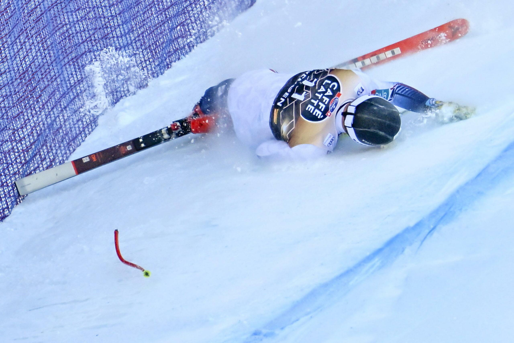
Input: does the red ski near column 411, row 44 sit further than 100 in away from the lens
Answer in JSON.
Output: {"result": true}
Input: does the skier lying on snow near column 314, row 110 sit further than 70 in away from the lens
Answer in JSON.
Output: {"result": true}
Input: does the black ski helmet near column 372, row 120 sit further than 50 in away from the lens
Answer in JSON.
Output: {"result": true}
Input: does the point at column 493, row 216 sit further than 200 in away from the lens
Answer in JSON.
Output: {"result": false}
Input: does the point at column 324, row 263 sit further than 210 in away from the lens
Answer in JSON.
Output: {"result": false}
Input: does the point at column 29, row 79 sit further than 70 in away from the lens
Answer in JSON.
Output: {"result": true}
